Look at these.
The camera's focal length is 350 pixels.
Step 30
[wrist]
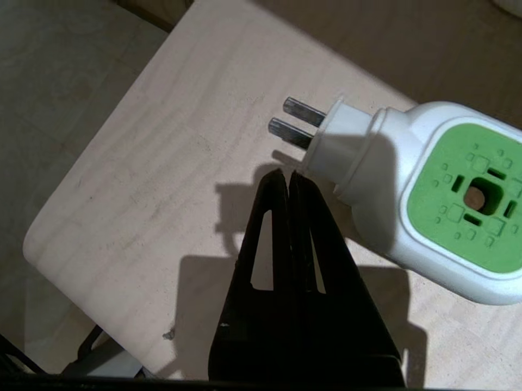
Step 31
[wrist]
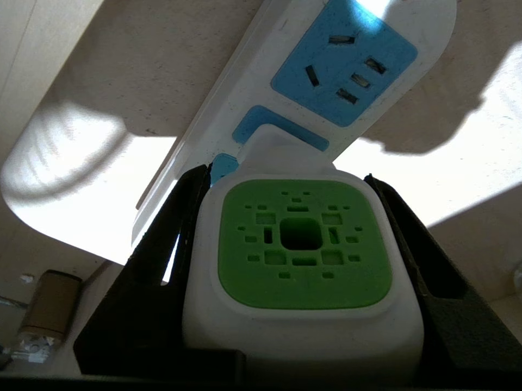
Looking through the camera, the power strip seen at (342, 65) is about 0.124 m away.
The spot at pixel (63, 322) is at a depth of 1.437 m.
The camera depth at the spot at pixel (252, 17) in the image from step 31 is 0.134 m.
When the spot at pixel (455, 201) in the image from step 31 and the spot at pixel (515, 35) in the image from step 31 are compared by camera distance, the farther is the spot at pixel (455, 201) in the image from step 31.
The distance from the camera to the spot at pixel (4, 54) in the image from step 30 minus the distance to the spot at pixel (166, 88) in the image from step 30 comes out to 0.957 m.
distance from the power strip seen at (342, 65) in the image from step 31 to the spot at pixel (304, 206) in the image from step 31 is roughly 0.065 m
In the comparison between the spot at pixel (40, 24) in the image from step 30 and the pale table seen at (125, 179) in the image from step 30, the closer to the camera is the pale table seen at (125, 179) in the image from step 30.
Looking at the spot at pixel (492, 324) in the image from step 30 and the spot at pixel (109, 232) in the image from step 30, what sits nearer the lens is the spot at pixel (492, 324) in the image from step 30.
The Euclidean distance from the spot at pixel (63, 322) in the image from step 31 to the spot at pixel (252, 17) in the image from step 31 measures 1.649 m.
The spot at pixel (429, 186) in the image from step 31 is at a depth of 0.201 m.
